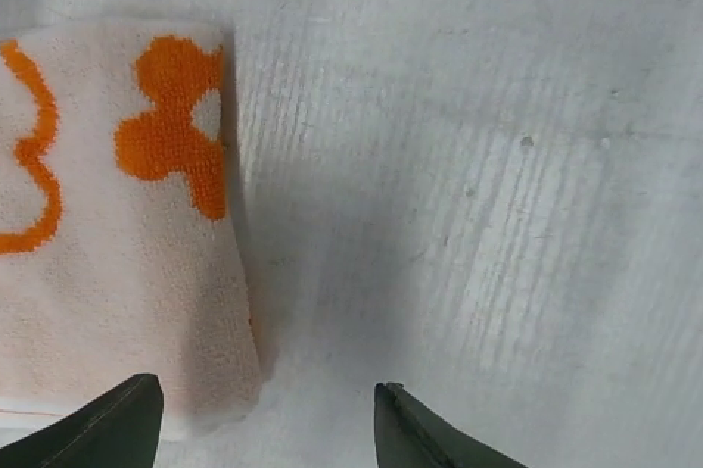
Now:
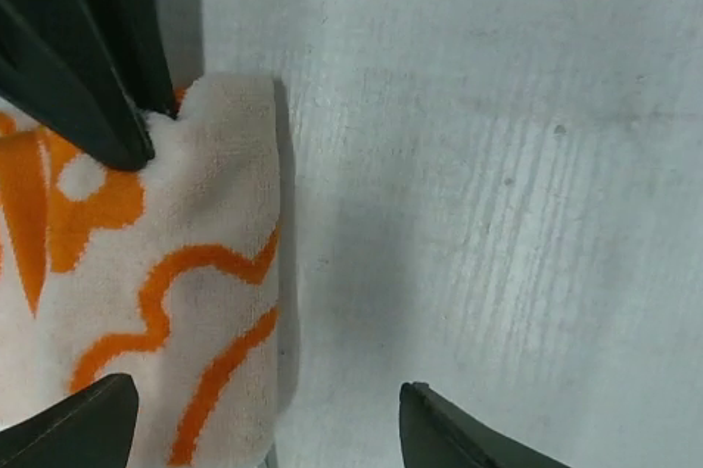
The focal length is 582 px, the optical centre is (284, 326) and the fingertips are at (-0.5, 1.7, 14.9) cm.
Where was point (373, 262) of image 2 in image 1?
[325, 268]
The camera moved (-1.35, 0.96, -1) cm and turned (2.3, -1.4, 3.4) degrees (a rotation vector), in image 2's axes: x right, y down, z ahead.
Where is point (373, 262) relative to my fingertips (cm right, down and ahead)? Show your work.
In image 1: (325, 268)
Lens distortion: small
With the camera's turn undone = (325, 268) rotated by (-2.3, 1.4, -3.4) degrees = (336, 289)
Parallax in x = 336 - 373 = -37 px
Pixels from centre = 336 - 284 = 52 px
Depth = (focal length · move right - pixels from centre · move ahead) / parallax = (582 · (-1.35) - 52 · (-1)) / (-37) = (-785.7 - (-52)) / (-37) = -733.7 / (-37) = 19.8 cm
Right of the camera = (x - centre x) · depth / focal length = (373 - 284) · 19.8 / 582 = 3.0 cm
Down from the camera = (y - centre y) · depth / focal length = (262 - 326) · 19.8 / 582 = -2.2 cm
From the fingertips = (right, down, depth) - fingertips = (3.0, -2.2, 19.8) - (-0.5, 1.7, 14.9) = (3.5, -3.9, 4.9) cm
If I closed now, would that point be between the fingertips? no
